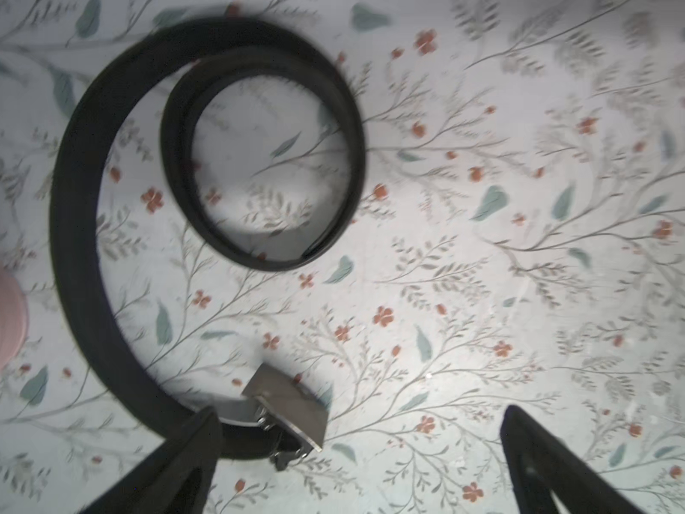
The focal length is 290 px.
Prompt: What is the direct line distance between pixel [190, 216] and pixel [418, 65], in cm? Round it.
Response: 20 cm

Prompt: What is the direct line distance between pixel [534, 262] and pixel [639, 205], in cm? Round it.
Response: 10 cm

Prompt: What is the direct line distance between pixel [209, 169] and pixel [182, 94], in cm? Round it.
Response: 5 cm

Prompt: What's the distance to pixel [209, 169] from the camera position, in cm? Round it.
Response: 22 cm

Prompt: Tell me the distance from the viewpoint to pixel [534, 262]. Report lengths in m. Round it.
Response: 0.23 m

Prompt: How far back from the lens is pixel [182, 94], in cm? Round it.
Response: 20 cm

